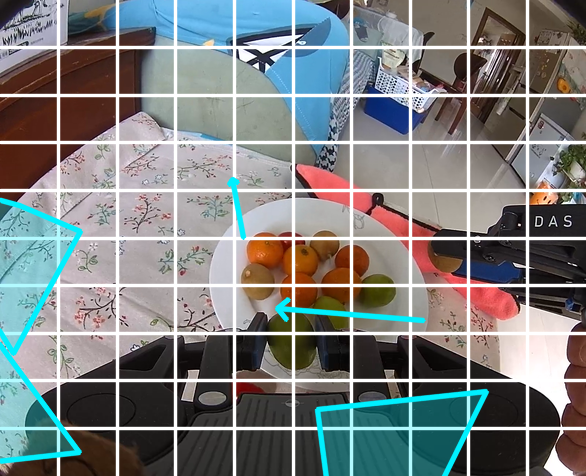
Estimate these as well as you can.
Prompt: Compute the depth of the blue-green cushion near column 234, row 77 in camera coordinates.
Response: Depth: 0.315 meters.

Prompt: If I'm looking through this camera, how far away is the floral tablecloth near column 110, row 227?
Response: It's about 0.237 meters away.

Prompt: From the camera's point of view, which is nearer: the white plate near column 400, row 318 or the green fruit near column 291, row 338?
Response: Should be the green fruit.

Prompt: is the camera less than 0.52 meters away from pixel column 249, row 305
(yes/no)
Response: Yes.

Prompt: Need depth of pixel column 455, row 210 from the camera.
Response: I'd estimate 1.079 meters.

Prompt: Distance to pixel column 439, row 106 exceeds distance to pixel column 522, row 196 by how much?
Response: Pixel column 439, row 106 is farther by 0.462 meters.

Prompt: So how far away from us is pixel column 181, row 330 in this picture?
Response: I'd estimate 0.194 meters.

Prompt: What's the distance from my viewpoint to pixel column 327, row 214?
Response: Roughly 0.297 meters.

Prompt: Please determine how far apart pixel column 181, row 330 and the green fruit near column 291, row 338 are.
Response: Just about 0.106 meters.

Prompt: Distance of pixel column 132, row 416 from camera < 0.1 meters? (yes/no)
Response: Yes.

